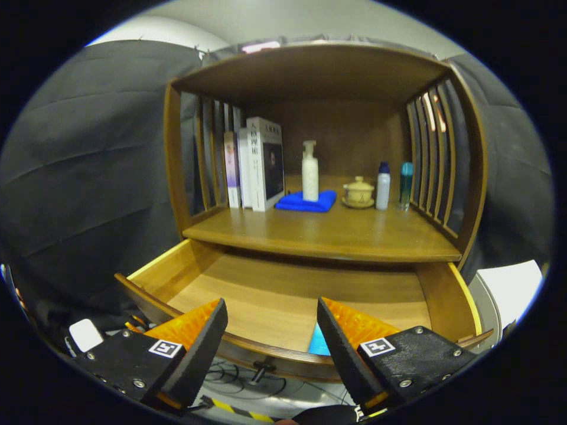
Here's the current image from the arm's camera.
Looking through the camera, the folded blue cloth at (x=299, y=204) is about 0.487 metres away.
Taking depth into account, the white pump bottle at (x=310, y=170) and the folded blue cloth at (x=299, y=204) are 0.110 metres apart.
Point (x=404, y=158) is at a depth of 0.498 metres.
The cream lidded cup at (x=358, y=192) sits 0.460 metres from the camera.
